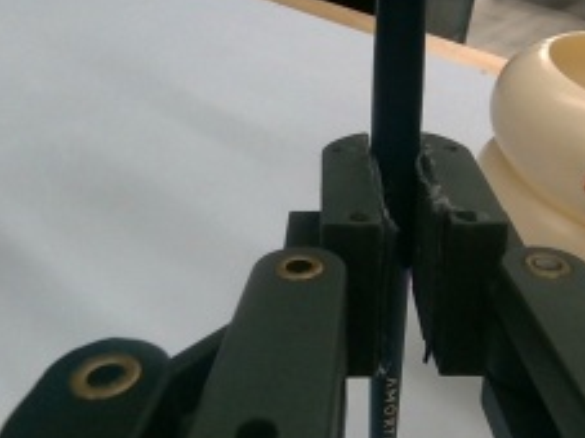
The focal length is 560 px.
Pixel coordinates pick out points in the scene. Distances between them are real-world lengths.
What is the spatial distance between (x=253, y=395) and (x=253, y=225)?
0.658 feet

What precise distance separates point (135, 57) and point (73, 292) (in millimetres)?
222

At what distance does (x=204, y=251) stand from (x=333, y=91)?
172 mm

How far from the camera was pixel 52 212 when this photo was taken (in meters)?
0.26

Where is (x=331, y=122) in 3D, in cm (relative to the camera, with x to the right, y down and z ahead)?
(2.4, -5.7, 33.0)

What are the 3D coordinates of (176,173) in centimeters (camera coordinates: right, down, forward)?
(-5.6, -2.2, 28.2)

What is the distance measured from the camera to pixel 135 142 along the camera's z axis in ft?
1.00

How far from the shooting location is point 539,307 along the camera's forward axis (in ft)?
0.21

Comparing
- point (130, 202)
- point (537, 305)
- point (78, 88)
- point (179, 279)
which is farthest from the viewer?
point (78, 88)

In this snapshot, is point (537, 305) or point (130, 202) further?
point (130, 202)

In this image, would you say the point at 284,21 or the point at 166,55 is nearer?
the point at 166,55

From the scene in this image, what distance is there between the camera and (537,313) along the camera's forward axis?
6.2cm

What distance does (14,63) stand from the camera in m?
0.38

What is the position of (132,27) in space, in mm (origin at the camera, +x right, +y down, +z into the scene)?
(-119, -146, 437)

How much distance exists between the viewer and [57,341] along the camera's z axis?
7.87 inches

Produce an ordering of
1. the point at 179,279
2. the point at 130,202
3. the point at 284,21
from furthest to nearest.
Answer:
the point at 284,21 > the point at 130,202 > the point at 179,279

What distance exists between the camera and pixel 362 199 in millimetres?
74

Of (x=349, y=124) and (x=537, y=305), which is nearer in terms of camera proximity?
(x=537, y=305)

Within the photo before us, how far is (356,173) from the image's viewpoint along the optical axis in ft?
0.26

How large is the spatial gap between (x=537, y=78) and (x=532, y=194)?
0.03 m

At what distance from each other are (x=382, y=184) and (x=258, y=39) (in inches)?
14.64

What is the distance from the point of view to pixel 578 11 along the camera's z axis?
2931 mm

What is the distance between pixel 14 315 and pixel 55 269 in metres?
0.03
